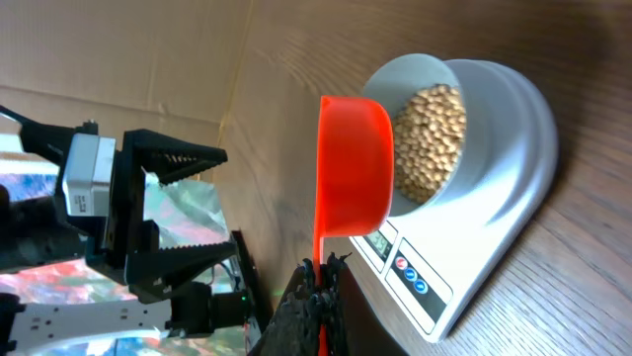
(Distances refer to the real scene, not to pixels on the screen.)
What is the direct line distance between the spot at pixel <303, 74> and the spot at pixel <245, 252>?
Approx. 15.8 inches.

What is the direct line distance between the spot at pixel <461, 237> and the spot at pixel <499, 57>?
Approx. 5.9 inches.

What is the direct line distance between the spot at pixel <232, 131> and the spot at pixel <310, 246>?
Approx. 21.4 inches.

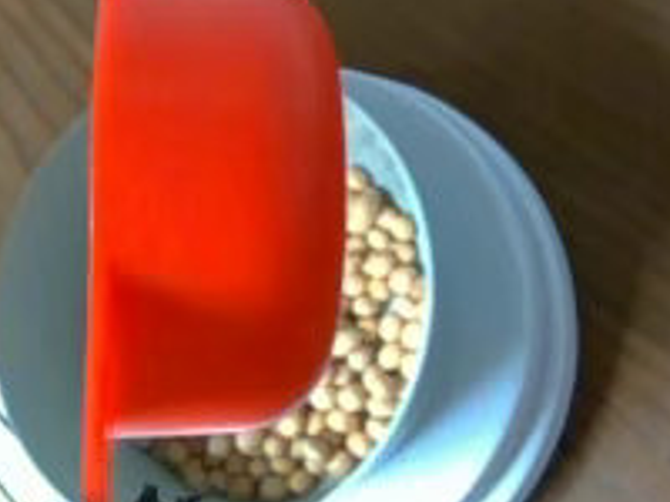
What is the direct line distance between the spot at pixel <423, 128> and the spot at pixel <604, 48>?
Approx. 2.5 inches.

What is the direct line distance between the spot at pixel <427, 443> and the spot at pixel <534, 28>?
Approx. 5.0 inches.

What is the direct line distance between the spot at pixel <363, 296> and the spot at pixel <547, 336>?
Approx. 1.8 inches.

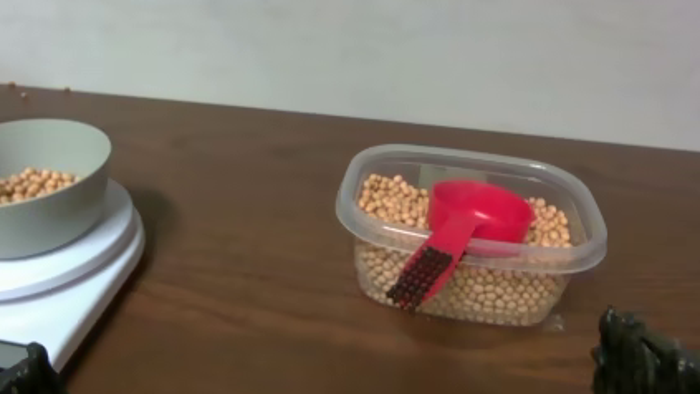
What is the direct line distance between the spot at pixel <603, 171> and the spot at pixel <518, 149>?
Approx. 3.3 inches.

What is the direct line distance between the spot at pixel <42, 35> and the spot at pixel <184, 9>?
Approx. 7.4 inches.

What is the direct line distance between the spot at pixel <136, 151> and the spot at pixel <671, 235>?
Approx. 19.1 inches.

